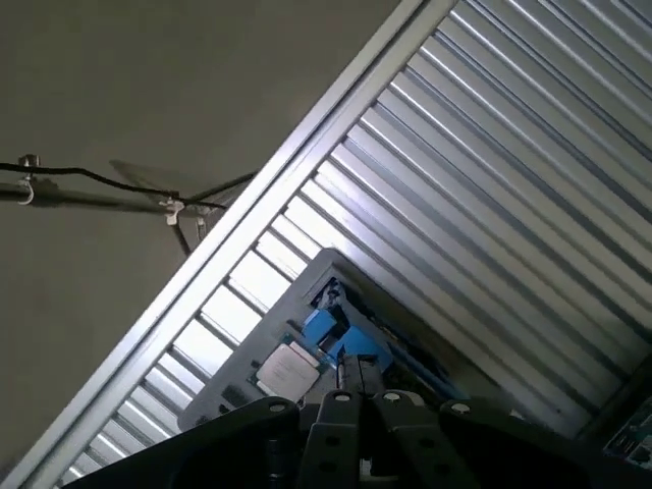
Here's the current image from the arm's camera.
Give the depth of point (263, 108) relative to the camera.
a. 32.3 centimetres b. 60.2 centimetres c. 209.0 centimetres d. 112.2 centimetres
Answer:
d
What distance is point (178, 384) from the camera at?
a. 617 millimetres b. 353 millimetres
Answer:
b
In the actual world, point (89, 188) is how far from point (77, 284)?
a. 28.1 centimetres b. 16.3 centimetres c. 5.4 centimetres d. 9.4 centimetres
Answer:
a
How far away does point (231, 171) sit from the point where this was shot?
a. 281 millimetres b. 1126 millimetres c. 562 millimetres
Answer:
b
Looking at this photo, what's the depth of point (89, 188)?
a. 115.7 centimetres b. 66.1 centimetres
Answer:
a
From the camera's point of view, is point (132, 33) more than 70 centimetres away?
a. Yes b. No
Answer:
a
